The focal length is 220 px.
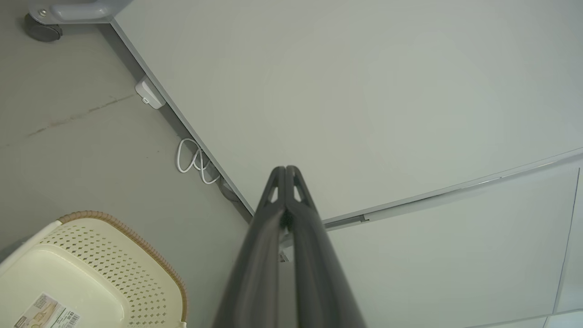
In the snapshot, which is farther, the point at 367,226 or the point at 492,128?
the point at 367,226

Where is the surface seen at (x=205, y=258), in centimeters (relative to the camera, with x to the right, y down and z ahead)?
(-28.1, 33.5, 72.6)

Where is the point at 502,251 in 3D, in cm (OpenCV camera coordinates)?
(93.9, 42.4, 95.4)

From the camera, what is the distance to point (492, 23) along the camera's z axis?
1.779 ft

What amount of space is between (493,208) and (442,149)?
0.372 metres

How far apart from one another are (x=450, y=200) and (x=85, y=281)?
1.094 metres

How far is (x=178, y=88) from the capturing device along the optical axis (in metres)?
0.699

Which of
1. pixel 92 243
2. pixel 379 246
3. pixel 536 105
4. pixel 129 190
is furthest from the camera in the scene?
pixel 379 246

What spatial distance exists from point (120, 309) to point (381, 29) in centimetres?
89.0

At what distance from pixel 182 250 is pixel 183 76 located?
527 mm

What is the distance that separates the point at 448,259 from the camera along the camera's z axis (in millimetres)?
1010

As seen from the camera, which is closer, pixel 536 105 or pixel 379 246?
pixel 536 105

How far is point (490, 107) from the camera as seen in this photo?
0.652m

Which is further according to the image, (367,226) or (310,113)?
(367,226)

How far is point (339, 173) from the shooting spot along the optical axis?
0.821 meters

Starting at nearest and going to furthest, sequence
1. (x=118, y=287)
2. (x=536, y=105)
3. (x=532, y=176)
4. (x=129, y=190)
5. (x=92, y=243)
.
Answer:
(x=92, y=243) < (x=118, y=287) < (x=129, y=190) < (x=536, y=105) < (x=532, y=176)

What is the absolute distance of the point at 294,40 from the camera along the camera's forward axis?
60.5 cm

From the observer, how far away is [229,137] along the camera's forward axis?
2.549 feet

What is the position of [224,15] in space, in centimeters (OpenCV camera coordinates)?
(-17.9, -37.7, 58.6)

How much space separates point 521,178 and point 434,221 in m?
0.328

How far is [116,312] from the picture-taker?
0.436m

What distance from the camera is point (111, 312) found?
429 millimetres

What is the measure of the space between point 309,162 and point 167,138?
496 mm
